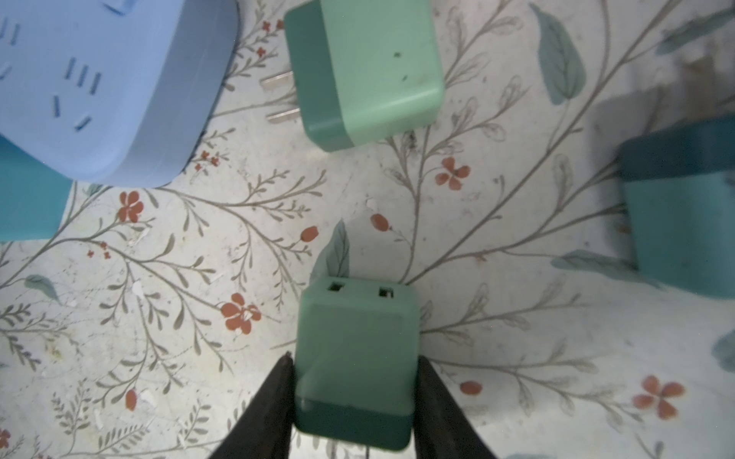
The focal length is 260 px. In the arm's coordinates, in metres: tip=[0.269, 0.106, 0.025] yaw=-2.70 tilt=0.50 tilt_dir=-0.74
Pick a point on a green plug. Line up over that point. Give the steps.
Green plug: pixel (356, 334)
Where the gripper would land: (351, 370)
Error right in the image ≈ 0.004 m
Error up in the image ≈ 0.018 m
Image right, in the arm's axes = (cos(yaw), sin(yaw)) = (cos(-2.70), sin(-2.70)) = (-0.904, -0.427)
Image up, in the arm's axes = (-sin(yaw), cos(yaw)) = (0.427, -0.904)
Move = error right × image right + error up × image up = 0.004 × (-0.904, -0.427) + 0.018 × (0.427, -0.904) = (0.004, -0.018) m
New position = tip + move = (0.269, 0.106) + (0.004, -0.018) = (0.273, 0.088) m
Distance to move = √(0.004² + (-0.018)²) = 0.018 m
Already lined up (within 0.02 m)? 0.018 < 0.02, so yes
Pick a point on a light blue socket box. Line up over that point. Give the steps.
Light blue socket box: pixel (99, 91)
Where the gripper would land: (351, 370)
Error right in the image ≈ -0.089 m
Error up in the image ≈ 0.095 m
Image right, in the arm's axes = (cos(yaw), sin(yaw)) = (cos(-2.70), sin(-2.70)) = (-0.904, -0.427)
Image up, in the arm's axes = (-sin(yaw), cos(yaw)) = (0.427, -0.904)
Move = error right × image right + error up × image up = -0.089 × (-0.904, -0.427) + 0.095 × (0.427, -0.904) = (0.121, -0.048) m
New position = tip + move = (0.269, 0.106) + (0.121, -0.048) = (0.390, 0.058) m
Distance to move = √(0.121² + (-0.048)²) = 0.130 m
Already lined up (within 0.02 m)? 0.130 ≥ 0.02, so no
